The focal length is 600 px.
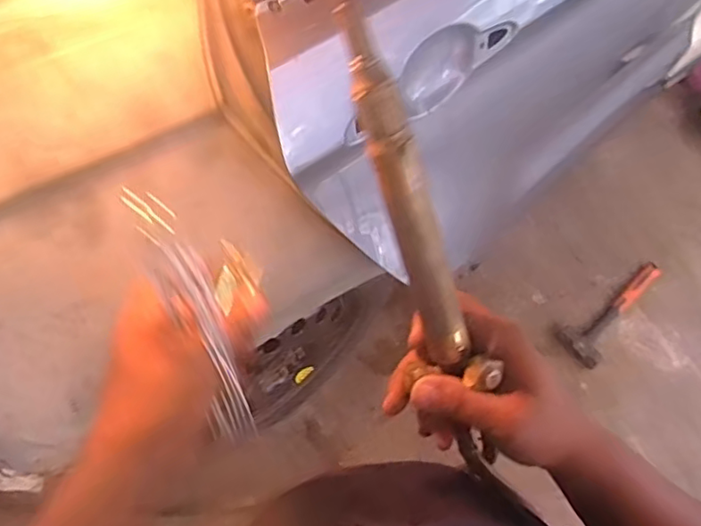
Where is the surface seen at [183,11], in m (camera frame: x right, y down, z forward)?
(-0.162, -0.244, 0.584)

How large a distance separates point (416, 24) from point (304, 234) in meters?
0.464

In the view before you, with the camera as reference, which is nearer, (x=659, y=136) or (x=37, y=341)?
(x=37, y=341)

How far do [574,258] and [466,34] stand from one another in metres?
1.198

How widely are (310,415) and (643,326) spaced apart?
3.033ft

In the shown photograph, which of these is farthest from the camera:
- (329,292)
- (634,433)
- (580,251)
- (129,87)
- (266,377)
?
(580,251)

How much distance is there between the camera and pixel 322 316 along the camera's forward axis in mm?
1209

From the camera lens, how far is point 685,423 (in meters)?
1.519

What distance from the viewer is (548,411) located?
396 mm

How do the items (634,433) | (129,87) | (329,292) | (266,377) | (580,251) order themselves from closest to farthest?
(129,87), (329,292), (266,377), (634,433), (580,251)

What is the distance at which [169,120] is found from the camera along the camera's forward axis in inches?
23.82

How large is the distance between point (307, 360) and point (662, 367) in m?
0.939

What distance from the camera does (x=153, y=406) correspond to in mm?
340

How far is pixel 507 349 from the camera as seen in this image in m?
0.410

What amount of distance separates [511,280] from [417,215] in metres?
1.370

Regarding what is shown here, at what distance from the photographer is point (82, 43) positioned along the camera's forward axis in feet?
1.823

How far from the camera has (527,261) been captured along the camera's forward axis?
1.699 m

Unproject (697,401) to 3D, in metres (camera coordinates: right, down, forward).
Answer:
(0.886, 0.354, 1.536)

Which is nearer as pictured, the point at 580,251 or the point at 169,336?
the point at 169,336

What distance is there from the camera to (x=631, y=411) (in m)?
1.530

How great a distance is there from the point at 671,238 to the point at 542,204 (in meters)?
0.378

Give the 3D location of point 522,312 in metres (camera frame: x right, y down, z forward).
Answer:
(0.467, 0.135, 1.638)

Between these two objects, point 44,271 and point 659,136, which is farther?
point 659,136
